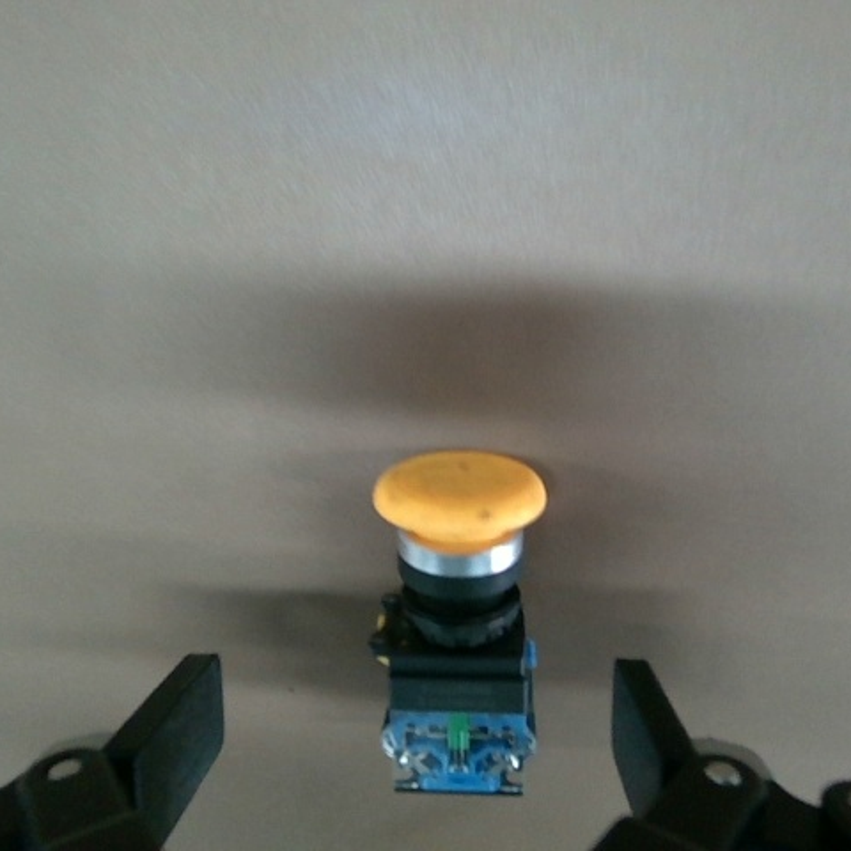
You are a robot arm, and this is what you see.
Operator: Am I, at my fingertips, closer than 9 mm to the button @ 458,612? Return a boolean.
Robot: false
